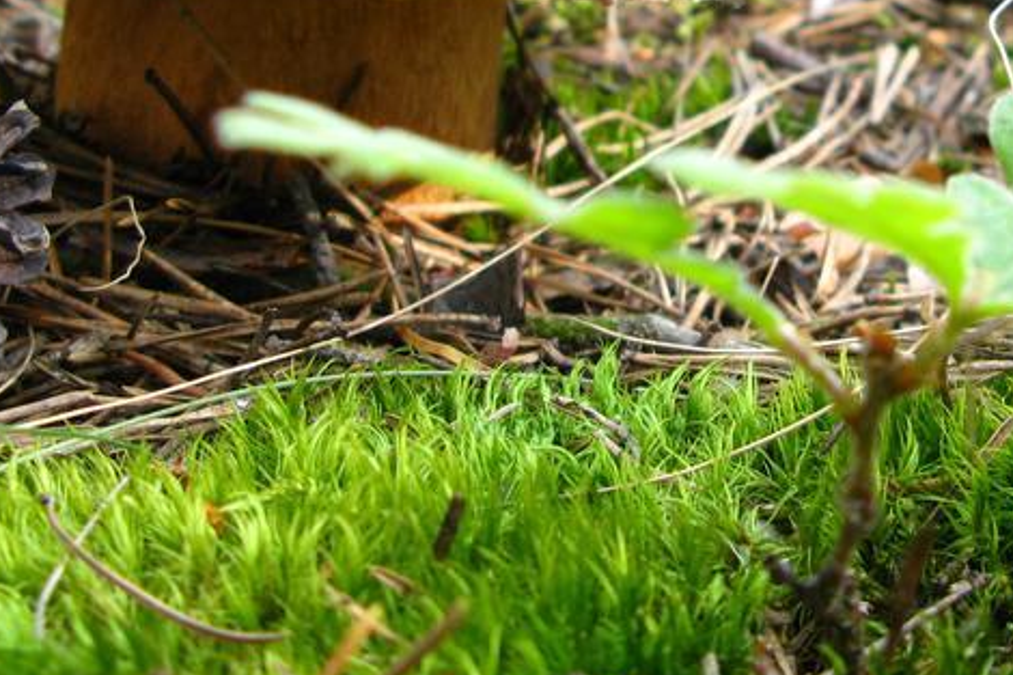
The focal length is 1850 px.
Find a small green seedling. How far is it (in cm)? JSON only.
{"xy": [960, 244], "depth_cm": 15.3}
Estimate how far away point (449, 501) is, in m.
0.182
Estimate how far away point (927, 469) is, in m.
0.196
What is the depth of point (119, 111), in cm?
25.2
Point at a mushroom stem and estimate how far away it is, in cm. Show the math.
Pixel: (272, 50)
Edges: (63, 54), (501, 54)
Size in pixels = 501 - 63 = 438 px
Physical size: about 5.9 cm
Depth = focal length * physical size / size in pixels = 1850 * 5.9 / 438 = 24.9 cm
